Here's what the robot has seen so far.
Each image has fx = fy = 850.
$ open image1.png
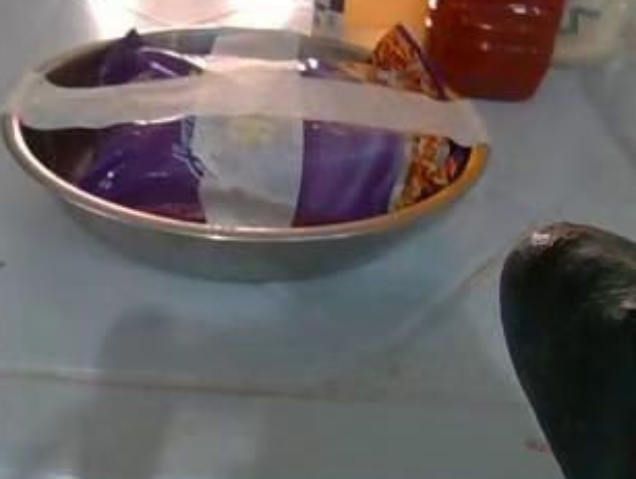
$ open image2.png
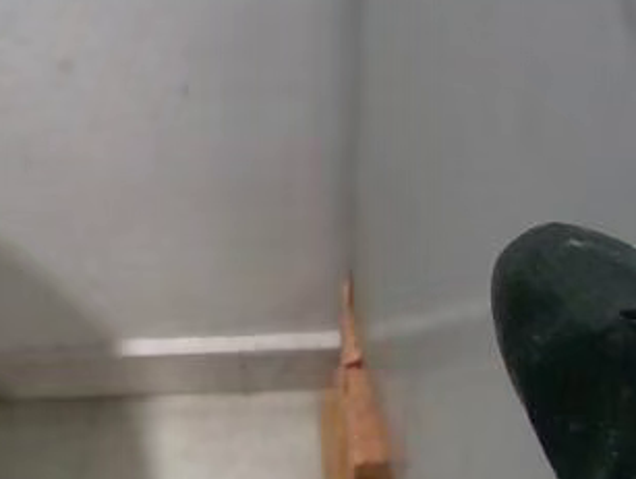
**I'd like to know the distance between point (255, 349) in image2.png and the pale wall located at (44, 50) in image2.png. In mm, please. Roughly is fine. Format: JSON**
{"value_mm": 407}

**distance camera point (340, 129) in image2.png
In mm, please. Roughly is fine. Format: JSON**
{"value_mm": 724}

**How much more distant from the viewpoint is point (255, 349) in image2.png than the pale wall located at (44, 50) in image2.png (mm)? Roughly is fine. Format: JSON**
{"value_mm": 273}

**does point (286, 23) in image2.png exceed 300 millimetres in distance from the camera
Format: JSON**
{"value": true}

